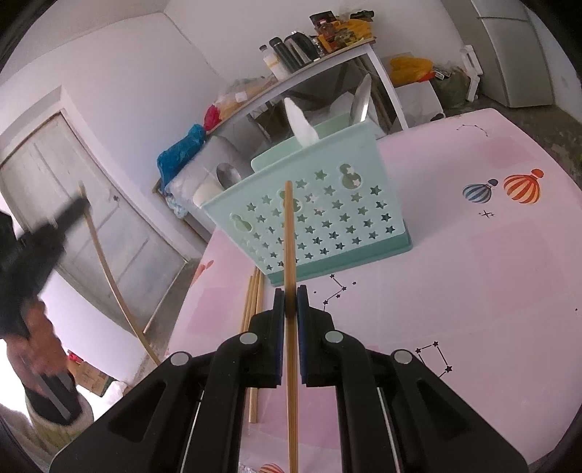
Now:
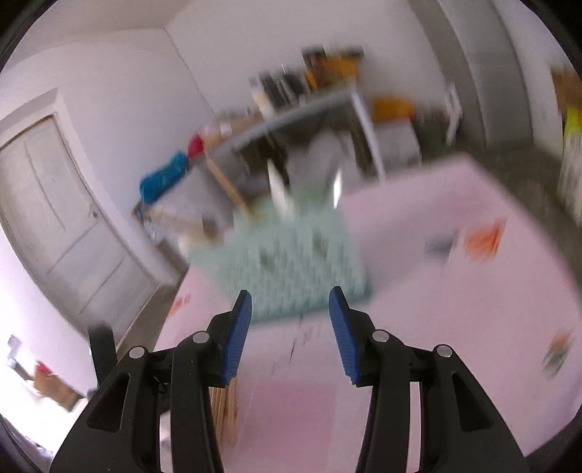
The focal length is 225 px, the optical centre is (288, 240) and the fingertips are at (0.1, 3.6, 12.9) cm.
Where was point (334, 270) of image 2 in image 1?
[368, 217]
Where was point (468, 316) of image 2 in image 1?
[518, 266]
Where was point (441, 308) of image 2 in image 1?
[489, 258]
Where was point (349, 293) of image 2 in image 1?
[385, 244]
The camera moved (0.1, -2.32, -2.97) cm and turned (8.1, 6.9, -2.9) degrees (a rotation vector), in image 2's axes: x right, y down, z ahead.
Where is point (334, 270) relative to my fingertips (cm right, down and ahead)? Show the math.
Same point in image 1: (368, 217)
Lens distortion: too large to triangulate
Estimated depth ≈ 23.3 cm
Right of the camera = (x − centre x) × depth ÷ focal length = (334 − 288) × 23.3 ÷ 225 = 4.8 cm
Down from the camera = (y − centre y) × depth ÷ focal length = (270 − 240) × 23.3 ÷ 225 = 3.1 cm
From the fingertips = (right, down, depth) − fingertips = (4.8, 3.1, 23.3) − (0.1, 3.6, 12.9) = (4.7, -0.5, 10.4) cm
If I closed now, would that point be between the fingertips? no
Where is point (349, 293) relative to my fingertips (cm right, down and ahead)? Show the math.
Same point in image 1: (385, 244)
Lens distortion: too large to triangulate
Estimated depth ≈ 25.2 cm
Right of the camera ≈ 7.2 cm
Down from the camera ≈ 6.2 cm
From the fingertips = (right, down, depth) − fingertips = (7.2, 6.2, 25.2) − (0.1, 3.6, 12.9) = (7.1, 2.6, 12.3) cm
If I closed now, would that point be between the fingertips? no
